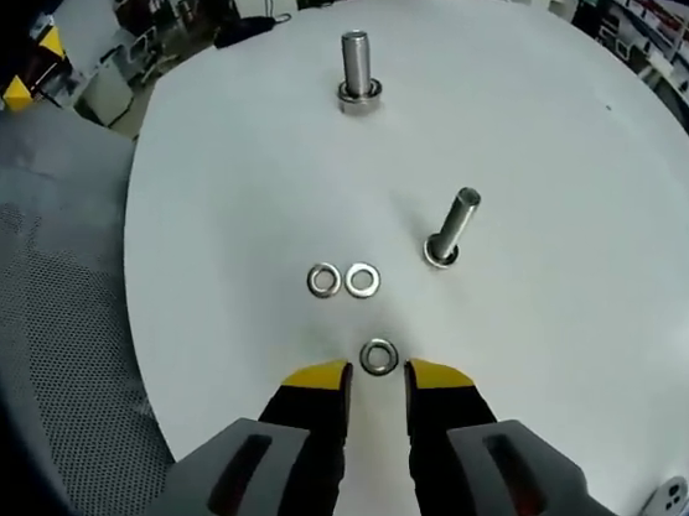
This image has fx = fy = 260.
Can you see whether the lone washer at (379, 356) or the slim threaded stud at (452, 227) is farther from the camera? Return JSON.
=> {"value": "lone washer"}
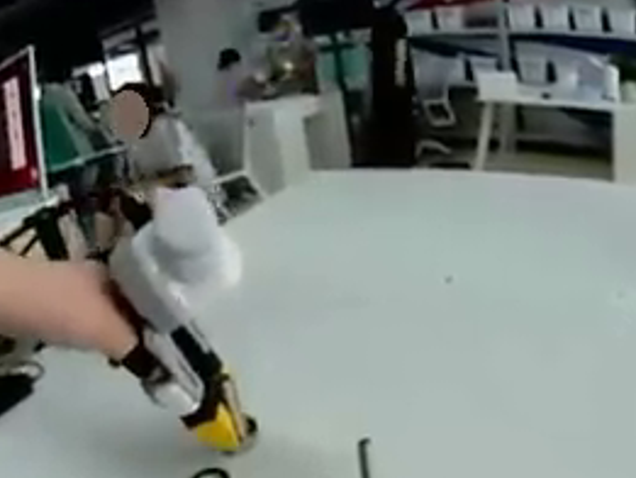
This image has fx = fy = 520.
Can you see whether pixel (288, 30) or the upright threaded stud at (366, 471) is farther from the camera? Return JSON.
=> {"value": "pixel (288, 30)"}
